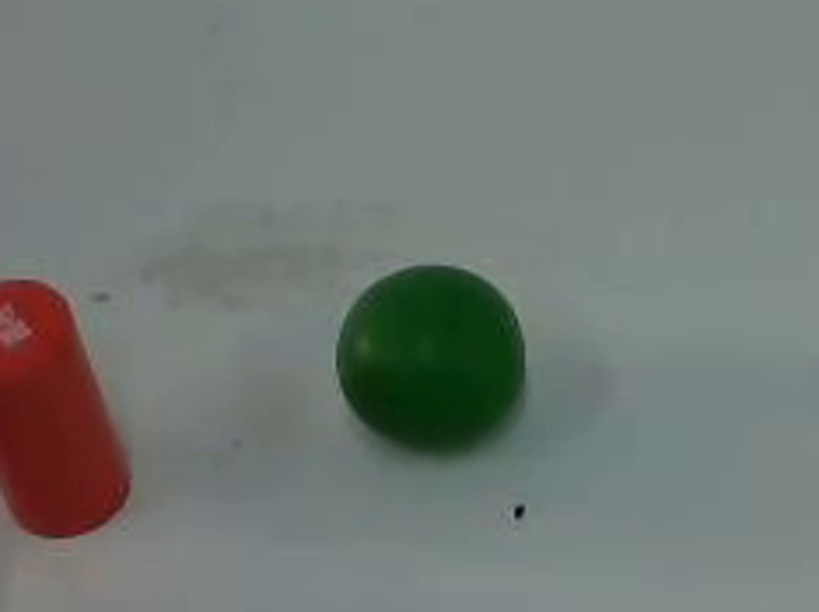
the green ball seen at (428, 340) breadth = 43 millimeters
